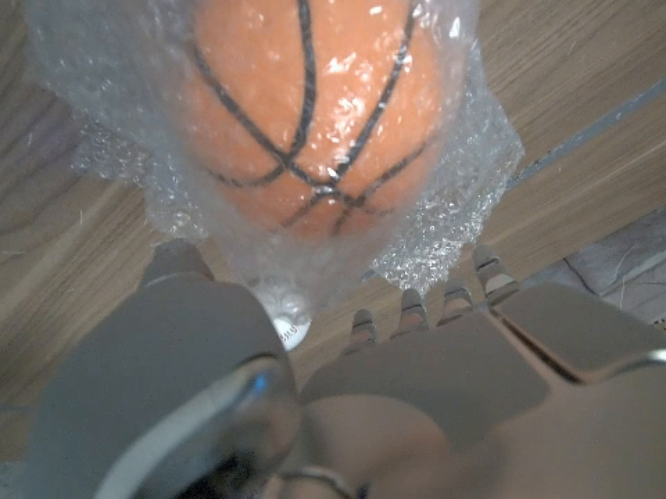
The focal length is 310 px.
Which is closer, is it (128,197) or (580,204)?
(128,197)

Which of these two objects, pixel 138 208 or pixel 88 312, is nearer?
pixel 138 208

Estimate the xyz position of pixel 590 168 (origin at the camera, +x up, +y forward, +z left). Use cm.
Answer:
(8.5, 32.8, -29.3)

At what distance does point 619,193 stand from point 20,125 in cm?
58.2

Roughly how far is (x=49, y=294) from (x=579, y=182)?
0.549 metres

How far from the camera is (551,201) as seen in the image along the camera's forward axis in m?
0.358

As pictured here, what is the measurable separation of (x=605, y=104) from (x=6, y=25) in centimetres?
41.5

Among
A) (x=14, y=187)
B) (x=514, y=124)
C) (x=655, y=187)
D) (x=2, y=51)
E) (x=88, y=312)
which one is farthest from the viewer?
(x=655, y=187)

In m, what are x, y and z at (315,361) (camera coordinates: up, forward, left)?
(-0.187, 0.560, 0.029)

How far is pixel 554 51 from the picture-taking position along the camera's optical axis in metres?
0.220

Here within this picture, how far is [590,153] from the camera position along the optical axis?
309mm

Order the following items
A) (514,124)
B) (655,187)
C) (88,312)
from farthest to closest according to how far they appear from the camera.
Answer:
(655,187), (88,312), (514,124)

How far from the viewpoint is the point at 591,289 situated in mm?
432

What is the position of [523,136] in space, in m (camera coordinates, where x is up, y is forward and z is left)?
(0.096, 0.274, -0.178)

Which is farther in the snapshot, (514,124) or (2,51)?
(514,124)

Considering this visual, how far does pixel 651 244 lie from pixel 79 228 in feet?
2.201

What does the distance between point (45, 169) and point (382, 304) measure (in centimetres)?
37.2

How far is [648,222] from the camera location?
42.8 cm

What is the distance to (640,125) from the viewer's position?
29.5 centimetres

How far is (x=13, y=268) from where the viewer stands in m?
0.260

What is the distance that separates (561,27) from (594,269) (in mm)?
379

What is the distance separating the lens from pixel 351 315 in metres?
0.461

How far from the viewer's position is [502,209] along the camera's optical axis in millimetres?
349
